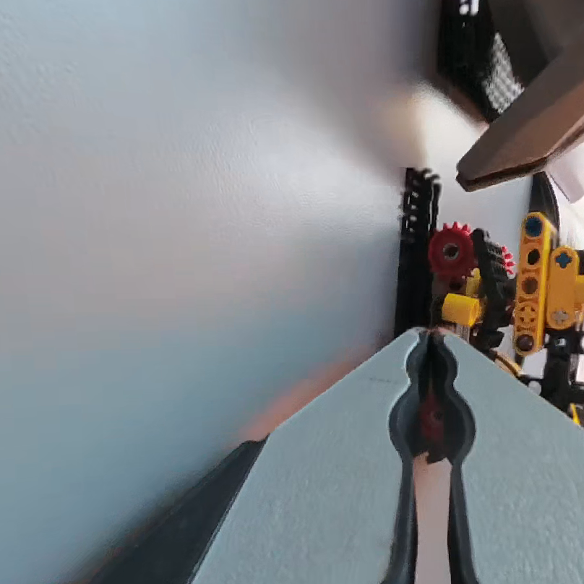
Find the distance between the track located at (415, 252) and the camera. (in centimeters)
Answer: 17.0
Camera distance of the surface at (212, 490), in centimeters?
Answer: 8.8
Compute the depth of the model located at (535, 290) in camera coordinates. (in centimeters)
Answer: 15.3
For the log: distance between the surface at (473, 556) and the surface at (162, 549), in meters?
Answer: 0.041
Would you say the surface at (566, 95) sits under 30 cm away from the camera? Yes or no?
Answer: Yes
